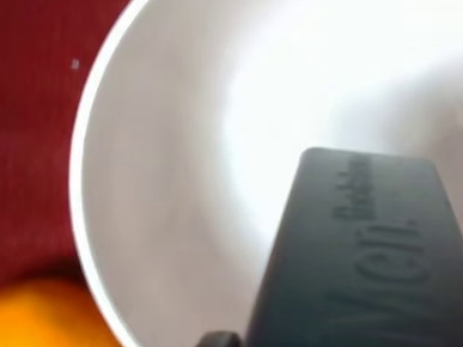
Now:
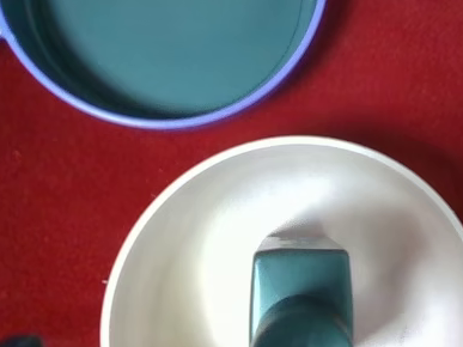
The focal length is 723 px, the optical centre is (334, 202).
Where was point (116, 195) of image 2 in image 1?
out of view
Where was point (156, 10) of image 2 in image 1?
out of view
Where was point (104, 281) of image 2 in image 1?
[77, 67]
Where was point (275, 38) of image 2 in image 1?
out of view
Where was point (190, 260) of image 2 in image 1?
[202, 60]
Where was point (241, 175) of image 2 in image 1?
out of view
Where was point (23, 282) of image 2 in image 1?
out of view
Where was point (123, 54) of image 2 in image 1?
out of view
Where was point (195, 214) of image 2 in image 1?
out of view
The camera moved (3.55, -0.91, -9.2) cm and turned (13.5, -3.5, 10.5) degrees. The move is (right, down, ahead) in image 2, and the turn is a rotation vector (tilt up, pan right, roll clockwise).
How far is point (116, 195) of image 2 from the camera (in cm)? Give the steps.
In image 1: out of view, so can't triangulate
Depth ≈ 34.7 cm
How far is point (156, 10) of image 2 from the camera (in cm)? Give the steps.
In image 1: out of view, so can't triangulate
Depth ≈ 35.1 cm
